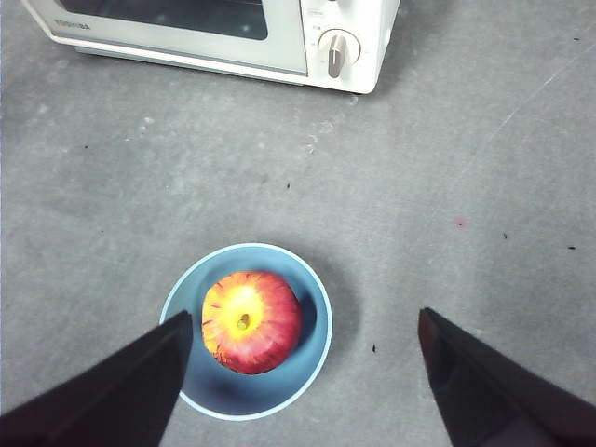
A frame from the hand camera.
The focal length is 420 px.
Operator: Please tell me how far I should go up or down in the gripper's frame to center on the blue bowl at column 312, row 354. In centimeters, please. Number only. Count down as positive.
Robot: 12.6
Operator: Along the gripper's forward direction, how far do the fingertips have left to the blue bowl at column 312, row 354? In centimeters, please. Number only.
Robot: 14.4
